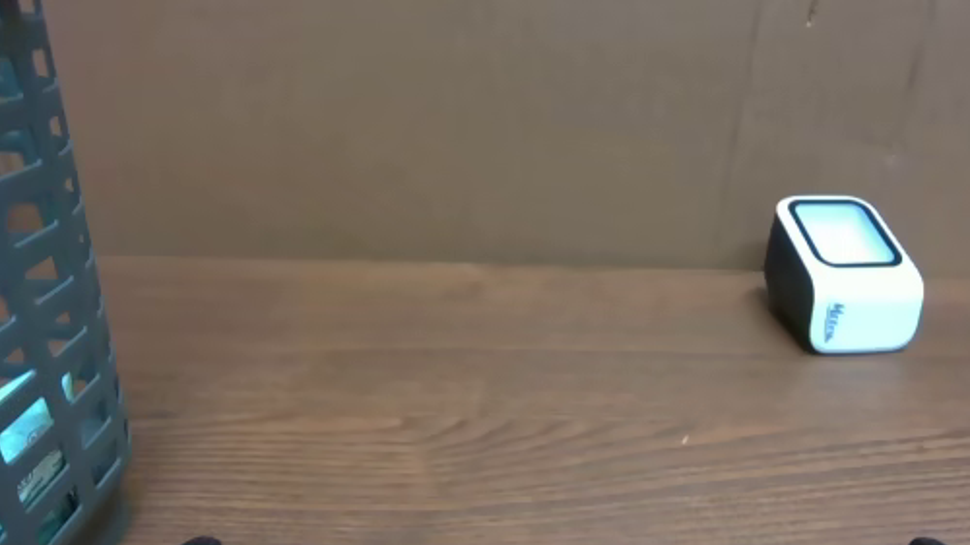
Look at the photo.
* **small white box scanner pixel:** (842,276)
